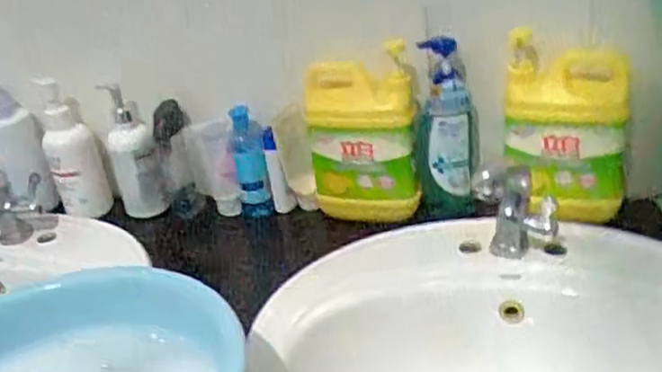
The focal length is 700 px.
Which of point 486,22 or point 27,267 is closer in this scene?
point 486,22

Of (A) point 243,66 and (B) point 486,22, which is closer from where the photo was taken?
(B) point 486,22

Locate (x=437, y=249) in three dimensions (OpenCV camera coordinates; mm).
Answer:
(129, 77, 844)

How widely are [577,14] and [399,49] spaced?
27.2 cm

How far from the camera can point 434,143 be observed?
0.854 meters

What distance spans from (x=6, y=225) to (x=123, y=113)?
0.241 m

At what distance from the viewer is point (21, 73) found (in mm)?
1062

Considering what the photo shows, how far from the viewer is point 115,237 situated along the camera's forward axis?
3.322 ft

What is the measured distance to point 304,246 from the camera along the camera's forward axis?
102.9 centimetres

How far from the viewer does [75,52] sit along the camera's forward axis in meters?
1.019

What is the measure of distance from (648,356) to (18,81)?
94.4 cm

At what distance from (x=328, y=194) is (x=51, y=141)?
42.4 centimetres

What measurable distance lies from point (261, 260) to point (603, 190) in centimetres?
49.4

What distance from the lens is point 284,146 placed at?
960 mm

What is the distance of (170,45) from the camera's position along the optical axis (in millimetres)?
1012

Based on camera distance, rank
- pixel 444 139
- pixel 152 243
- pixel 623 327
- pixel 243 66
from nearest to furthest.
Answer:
pixel 623 327 < pixel 444 139 < pixel 243 66 < pixel 152 243

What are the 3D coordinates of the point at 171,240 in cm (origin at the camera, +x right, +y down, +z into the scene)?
(-24.6, 8.4, 107.7)

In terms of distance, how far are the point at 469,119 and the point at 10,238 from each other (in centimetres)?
68.6

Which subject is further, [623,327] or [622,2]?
[622,2]

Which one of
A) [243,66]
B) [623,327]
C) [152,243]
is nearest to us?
[623,327]

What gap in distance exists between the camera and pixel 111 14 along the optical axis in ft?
3.250

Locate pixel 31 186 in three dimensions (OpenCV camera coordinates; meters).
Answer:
(-0.447, 0.001, 1.043)

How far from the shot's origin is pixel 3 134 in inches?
41.30
